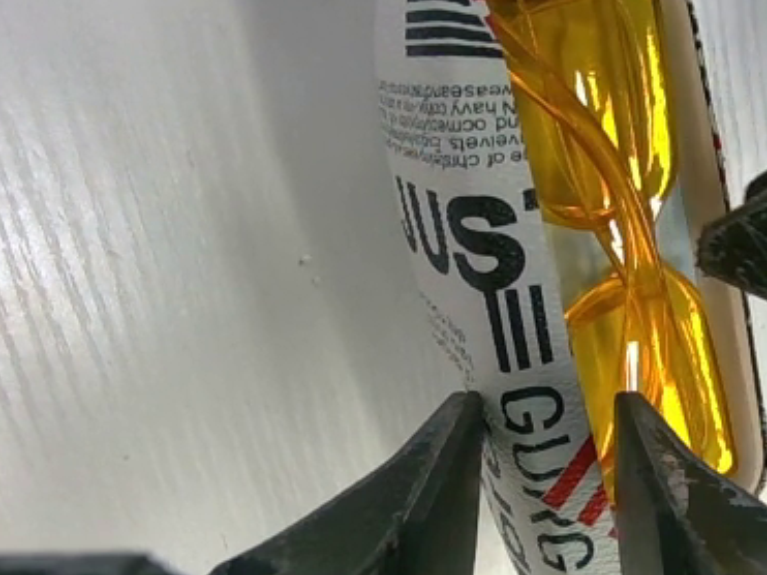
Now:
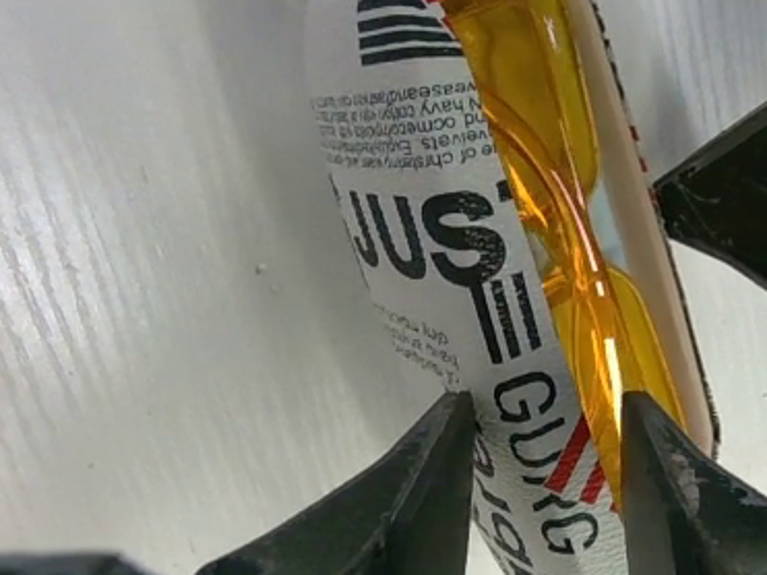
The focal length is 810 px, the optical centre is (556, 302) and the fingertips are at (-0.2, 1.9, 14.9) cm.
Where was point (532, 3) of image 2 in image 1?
out of view
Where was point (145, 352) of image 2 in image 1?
[185, 343]
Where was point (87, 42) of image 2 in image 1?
[137, 23]
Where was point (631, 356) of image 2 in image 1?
[679, 367]
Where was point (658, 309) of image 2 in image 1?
[718, 319]
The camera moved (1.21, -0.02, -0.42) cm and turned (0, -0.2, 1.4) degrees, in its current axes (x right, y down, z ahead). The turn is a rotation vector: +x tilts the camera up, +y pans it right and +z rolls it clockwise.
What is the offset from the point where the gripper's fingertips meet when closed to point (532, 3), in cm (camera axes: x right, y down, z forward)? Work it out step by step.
In image 1: out of view, so can't triangulate
Depth by eye ≈ 17.2 cm
Right of the camera = (x − centre x) × depth ÷ focal length = (532 − 556) × 17.2 ÷ 810 = -0.5 cm
Down from the camera = (y − centre y) × depth ÷ focal length = (3 − 302) × 17.2 ÷ 810 = -6.3 cm
Offset = (right, down, depth) − fingertips = (-0.5, -6.3, 17.2) − (-0.2, 1.9, 14.9) = (-0.3, -8.2, 2.3) cm
Between the fingers? no
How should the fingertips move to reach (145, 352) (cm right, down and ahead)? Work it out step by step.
In image 1: (185, 343)
Lens distortion: small
With the camera's turn undone = (185, 343) rotated by (0, 0.2, -1.4) degrees = (190, 352)
Disparity in x = 190 − 145 = 45 px
Pixels from centre = 190 − 556 = -366 px
Depth = (focal length × move right − pixels from centre × move ahead) ÷ disparity = (810 × 1.21 − (-366) × (-0.42)) ÷ 45 = (980.1 − 153.72) ÷ 45 = 826.38 ÷ 45 = 18.4 cm
Right of the camera = (x − centre x) × depth ÷ focal length = (145 − 556) × 18.4 ÷ 810 = -9.3 cm
Down from the camera = (y − centre y) × depth ÷ focal length = (352 − 302) × 18.4 ÷ 810 = 1.1 cm
Offset = (right, down, depth) − fingertips = (-9.3, 1.1, 18.4) − (-0.2, 1.9, 14.9) = (-9.1, -0.8, 3.5) cm
Between the fingers? no
